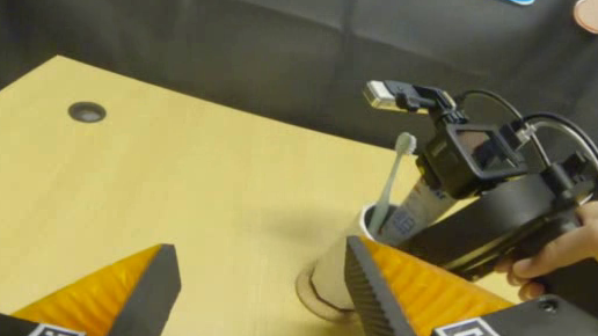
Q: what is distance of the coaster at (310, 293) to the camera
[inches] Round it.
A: It's roughly 16in from the lens.
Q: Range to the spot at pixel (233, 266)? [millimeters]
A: Roughly 413mm from the viewpoint.
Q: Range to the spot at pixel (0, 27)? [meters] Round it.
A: The depth is 0.65m.
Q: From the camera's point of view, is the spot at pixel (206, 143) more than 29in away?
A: no
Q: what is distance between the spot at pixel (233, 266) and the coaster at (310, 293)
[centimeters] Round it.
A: It comes to 9cm.
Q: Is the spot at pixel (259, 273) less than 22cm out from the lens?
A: no
